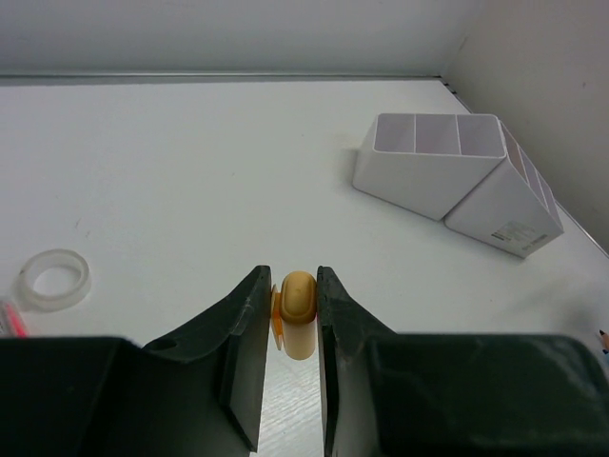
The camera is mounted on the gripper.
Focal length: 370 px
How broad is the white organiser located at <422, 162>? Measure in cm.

17.2 centimeters

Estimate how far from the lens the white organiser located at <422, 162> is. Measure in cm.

46.1 centimeters

